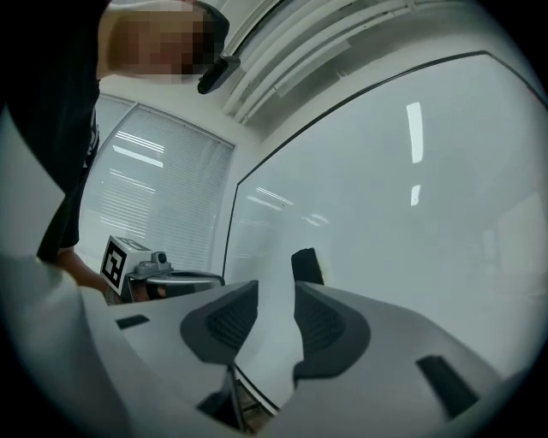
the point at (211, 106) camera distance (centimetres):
112
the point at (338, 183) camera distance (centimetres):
25
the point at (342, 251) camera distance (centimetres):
21
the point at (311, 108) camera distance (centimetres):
92
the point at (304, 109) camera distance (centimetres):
100
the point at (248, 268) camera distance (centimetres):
44
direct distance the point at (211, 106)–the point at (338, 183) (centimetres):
172
